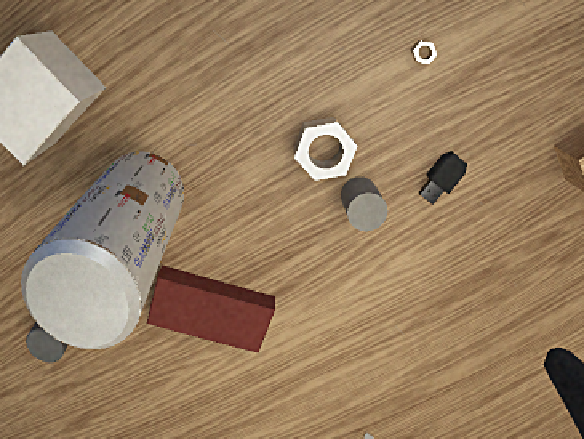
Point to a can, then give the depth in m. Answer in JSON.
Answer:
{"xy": [104, 253], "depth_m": 0.188}

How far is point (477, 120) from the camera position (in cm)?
30.7

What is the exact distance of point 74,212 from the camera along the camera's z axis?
0.21 meters

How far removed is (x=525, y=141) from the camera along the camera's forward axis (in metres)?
0.31

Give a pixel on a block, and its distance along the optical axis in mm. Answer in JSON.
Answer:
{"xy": [34, 95], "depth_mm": 239}

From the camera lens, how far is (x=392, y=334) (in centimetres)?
36.7

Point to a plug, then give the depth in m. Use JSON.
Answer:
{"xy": [444, 177], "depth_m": 0.310}

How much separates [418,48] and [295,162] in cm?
10.1

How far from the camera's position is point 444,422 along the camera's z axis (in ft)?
1.34

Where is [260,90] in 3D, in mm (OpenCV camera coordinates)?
(-19, -76, 295)

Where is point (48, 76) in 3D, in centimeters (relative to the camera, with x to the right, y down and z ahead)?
(-12.4, -7.5, 23.6)

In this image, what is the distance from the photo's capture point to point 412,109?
0.30 metres

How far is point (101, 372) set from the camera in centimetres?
37.1

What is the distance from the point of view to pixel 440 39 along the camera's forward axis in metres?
0.29

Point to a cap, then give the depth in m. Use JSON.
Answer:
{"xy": [364, 204], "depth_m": 0.293}

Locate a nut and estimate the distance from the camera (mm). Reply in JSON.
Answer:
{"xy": [324, 165], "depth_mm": 304}
